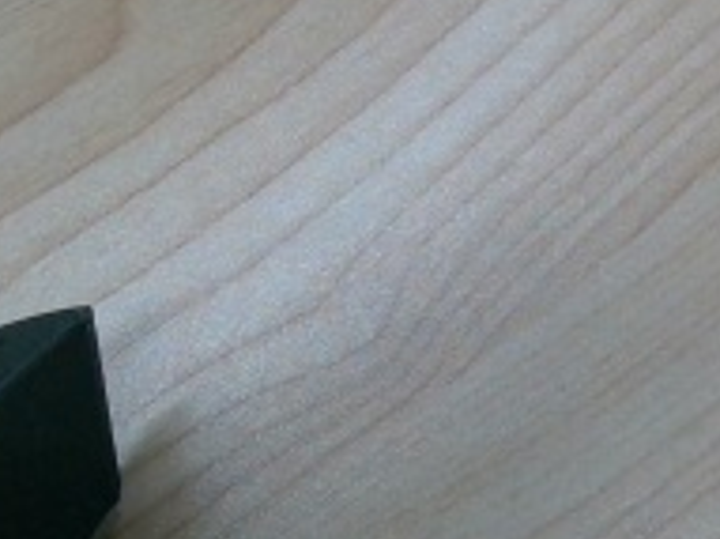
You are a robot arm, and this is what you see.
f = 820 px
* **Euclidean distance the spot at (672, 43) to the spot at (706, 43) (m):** 0.007
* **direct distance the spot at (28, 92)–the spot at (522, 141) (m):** 0.098
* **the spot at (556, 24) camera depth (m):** 0.169
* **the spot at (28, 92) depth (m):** 0.171
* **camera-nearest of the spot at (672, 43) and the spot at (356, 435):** spot at (356, 435)
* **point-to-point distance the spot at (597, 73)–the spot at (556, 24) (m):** 0.015
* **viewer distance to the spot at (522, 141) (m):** 0.156
